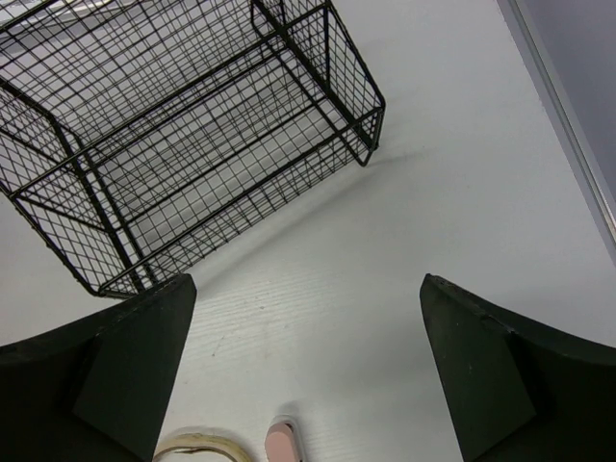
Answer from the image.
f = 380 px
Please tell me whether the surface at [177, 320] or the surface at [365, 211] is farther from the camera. The surface at [365, 211].
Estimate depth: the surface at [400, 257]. 37 centimeters.
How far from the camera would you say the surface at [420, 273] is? 36 centimeters.
